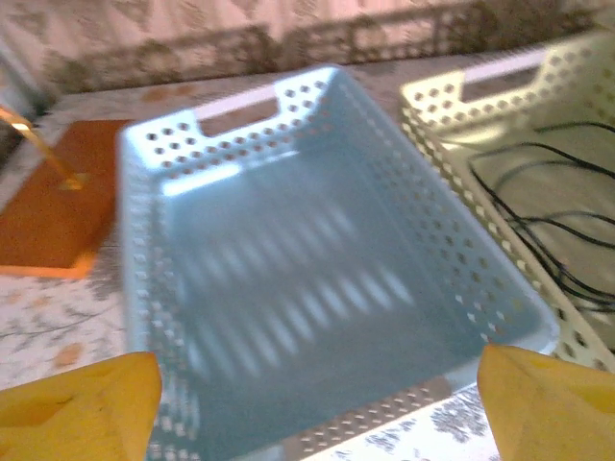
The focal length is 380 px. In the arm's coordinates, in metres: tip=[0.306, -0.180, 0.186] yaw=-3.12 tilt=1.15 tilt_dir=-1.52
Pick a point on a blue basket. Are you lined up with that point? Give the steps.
Blue basket: pixel (310, 276)
Going straight down, the gripper lands at: (332, 438)
Offset right in the picture: about -0.014 m
Offset up in the picture: about 0.132 m
Picture right, in the arm's axes = (cos(yaw), sin(yaw)) = (cos(-3.12), sin(-3.12)) = (-1.000, -0.022)
Picture up, in the arm's axes = (-sin(yaw), cos(yaw)) = (0.022, -1.000)
Move = offset right * picture right + offset up * picture up = -0.014 * (-1.000, -0.022) + 0.132 * (0.022, -1.000) = (0.017, -0.132) m
Goal = tip + move = (0.306, -0.180) + (0.017, -0.132) = (0.323, -0.312) m
Distance to move = sqrt(0.017^2 + (-0.132)^2) = 0.133 m
Lined up (within 0.02 m)? 0.133 >= 0.02, so no
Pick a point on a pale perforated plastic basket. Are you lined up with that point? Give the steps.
Pale perforated plastic basket: pixel (571, 88)
Going straight down, the gripper lands at: (332, 438)
Offset right in the picture: about 0.246 m
Offset up in the picture: about 0.301 m
Picture right, in the arm's axes = (cos(yaw), sin(yaw)) = (cos(-3.12), sin(-3.12)) = (-1.000, -0.022)
Picture up, in the arm's axes = (-sin(yaw), cos(yaw)) = (0.022, -1.000)
Move = offset right * picture right + offset up * picture up = 0.246 * (-1.000, -0.022) + 0.301 * (0.022, -1.000) = (-0.239, -0.306) m
Goal = tip + move = (0.306, -0.180) + (-0.239, -0.306) = (0.067, -0.486) m
Distance to move = sqrt((-0.239)^2 + (-0.306)^2) = 0.388 m
Lined up (within 0.02 m)? 0.388 >= 0.02, so no
